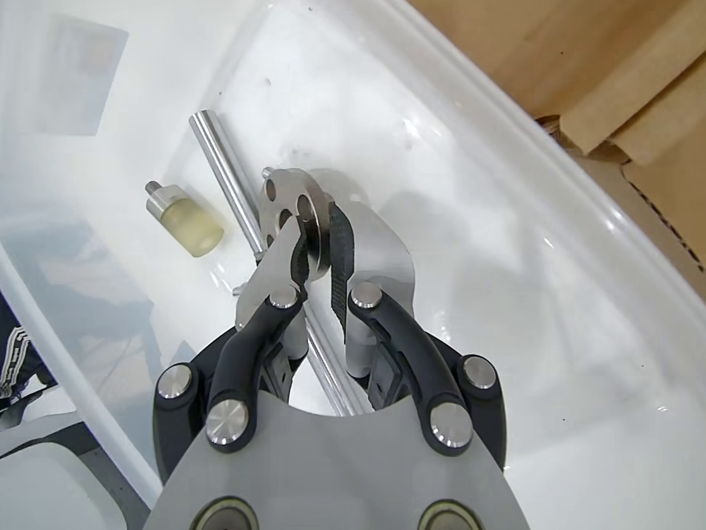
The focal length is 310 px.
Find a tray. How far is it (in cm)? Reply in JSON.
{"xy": [474, 78], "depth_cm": 12.3}
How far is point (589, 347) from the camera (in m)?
0.13
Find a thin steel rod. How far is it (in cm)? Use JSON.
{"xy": [219, 161], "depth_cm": 17.9}
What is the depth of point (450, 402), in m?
0.07
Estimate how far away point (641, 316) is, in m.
0.12
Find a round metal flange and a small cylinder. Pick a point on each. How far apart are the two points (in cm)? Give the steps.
Round metal flange: pixel (287, 194), depth ~ 12.7 cm
Small cylinder: pixel (184, 219), depth ~ 19.0 cm
Gap in the image plane ~ 7.6 cm
Depth gap = 19.0 - 12.7 = 6.3 cm
Straight-line distance = sqrt(gap in the image plane**2 + depth gap**2) = sqrt(7.6**2 + 6.3**2) = 9.9 cm
